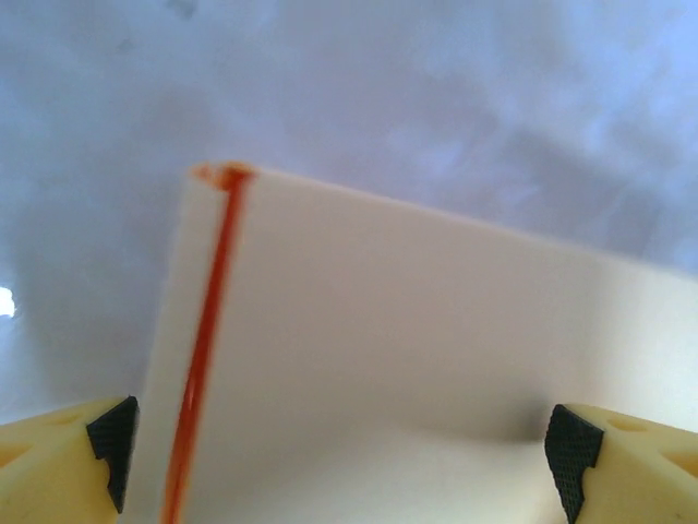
(1) Must the jaws be moved left so they line up with the paper box at x=394, y=346? Answer yes or no.
Solution: no
(2) How much reach is still needed along the approach axis to get level with the paper box at x=394, y=346? [centimeters]
Solution: 1.9 cm along the approach axis.
